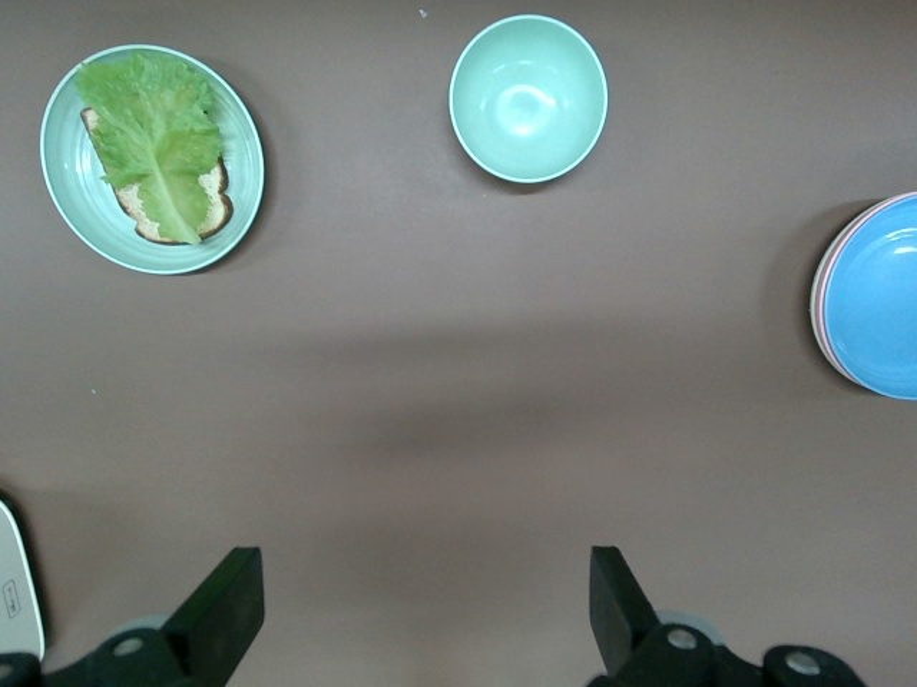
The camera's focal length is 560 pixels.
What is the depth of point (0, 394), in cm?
57.0
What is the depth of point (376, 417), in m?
0.579
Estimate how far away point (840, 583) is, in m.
0.624
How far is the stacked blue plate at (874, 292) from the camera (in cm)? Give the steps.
Physical size ≈ 17.1 cm
Opposite edges: (863, 212), (863, 387)
Size in the image = 387 - 212 = 175 px
Distance from the camera = focal length * physical size / size in the image = 560 * 17.1 / 175 = 54.7 cm
